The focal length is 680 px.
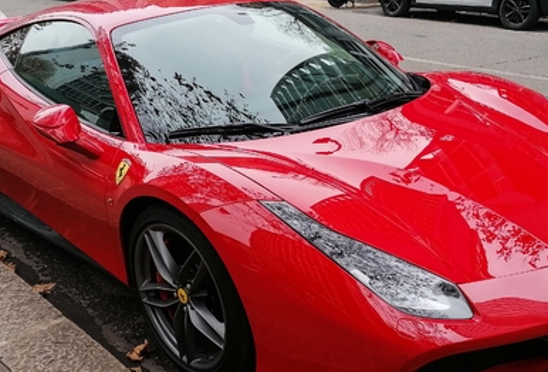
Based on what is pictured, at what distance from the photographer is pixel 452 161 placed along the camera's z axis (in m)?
2.48

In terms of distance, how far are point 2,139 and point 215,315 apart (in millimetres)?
1702

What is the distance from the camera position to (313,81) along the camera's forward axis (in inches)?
119

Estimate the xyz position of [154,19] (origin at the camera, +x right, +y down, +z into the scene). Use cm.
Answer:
(-55, -76, 312)

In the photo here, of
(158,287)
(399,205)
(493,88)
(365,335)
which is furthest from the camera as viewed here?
(493,88)

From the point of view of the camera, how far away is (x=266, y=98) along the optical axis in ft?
9.32

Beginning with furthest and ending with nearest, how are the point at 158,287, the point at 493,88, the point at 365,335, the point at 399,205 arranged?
1. the point at 493,88
2. the point at 158,287
3. the point at 399,205
4. the point at 365,335

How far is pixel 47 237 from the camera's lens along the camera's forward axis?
3.31m

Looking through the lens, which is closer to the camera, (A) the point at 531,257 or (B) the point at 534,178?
(A) the point at 531,257

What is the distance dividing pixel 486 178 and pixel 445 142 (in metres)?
0.28

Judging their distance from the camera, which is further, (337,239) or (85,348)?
(85,348)

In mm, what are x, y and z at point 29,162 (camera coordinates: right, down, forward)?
(-1160, -111, 3259)

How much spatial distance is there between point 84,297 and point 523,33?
9701mm

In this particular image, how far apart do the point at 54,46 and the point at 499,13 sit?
32.7 feet

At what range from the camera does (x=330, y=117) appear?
9.20 ft

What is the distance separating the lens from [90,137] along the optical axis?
2.85 meters

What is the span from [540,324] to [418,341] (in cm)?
37

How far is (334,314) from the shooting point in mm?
1915

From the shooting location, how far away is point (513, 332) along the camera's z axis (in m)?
1.86

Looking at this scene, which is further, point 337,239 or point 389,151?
point 389,151

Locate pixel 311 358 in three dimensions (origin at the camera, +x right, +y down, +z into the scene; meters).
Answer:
(0.11, 0.51, 2.01)

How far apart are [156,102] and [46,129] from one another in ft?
1.50

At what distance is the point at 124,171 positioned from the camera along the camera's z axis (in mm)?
2626
